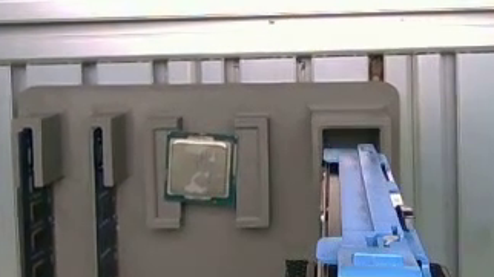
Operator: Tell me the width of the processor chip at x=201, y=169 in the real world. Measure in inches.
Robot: Probably around 1.4 inches.
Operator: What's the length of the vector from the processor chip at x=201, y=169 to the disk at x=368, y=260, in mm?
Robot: I get 201 millimeters.
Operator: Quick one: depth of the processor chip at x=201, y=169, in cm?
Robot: The processor chip at x=201, y=169 sits about 31.8 centimeters away.
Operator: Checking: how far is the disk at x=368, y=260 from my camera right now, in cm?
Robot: About 13.3 centimeters from the camera.
